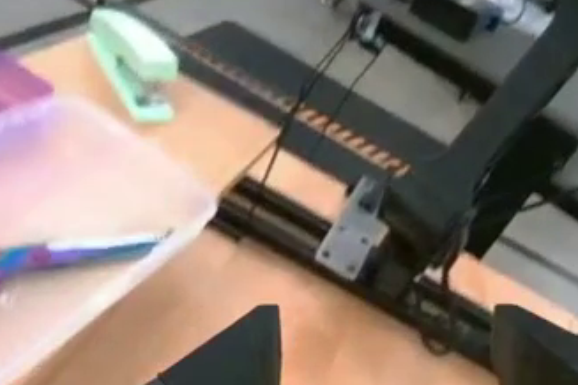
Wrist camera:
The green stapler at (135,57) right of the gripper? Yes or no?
no
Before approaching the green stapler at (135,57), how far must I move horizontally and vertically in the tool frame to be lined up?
16.8 cm left / 3.3 cm up
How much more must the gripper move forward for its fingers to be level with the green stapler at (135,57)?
36.3 cm
